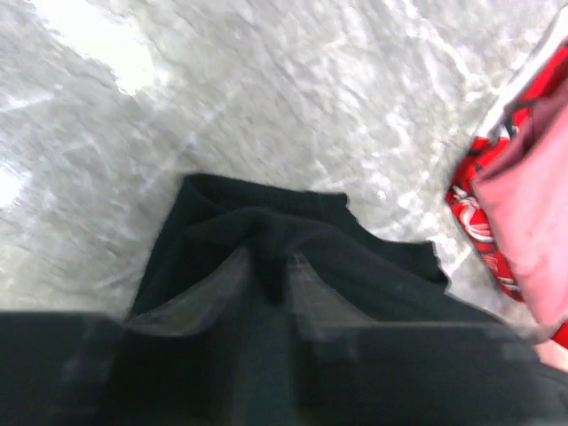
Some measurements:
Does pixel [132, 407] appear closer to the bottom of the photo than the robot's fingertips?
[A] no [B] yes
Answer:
B
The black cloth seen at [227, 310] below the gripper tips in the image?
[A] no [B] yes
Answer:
B
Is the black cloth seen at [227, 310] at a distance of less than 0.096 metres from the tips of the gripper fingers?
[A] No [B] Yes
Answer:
B
